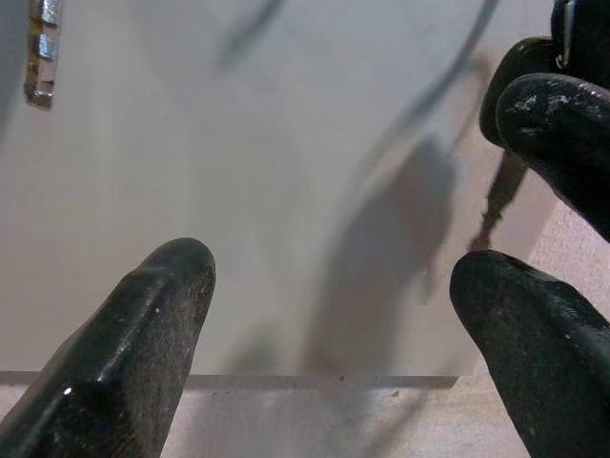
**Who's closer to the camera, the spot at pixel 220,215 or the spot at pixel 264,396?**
I'd say the spot at pixel 220,215.

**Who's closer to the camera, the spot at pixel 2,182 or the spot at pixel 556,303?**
I'd say the spot at pixel 556,303.

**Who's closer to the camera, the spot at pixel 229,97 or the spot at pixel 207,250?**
I'd say the spot at pixel 207,250.

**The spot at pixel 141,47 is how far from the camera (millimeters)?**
113 mm, roughly.

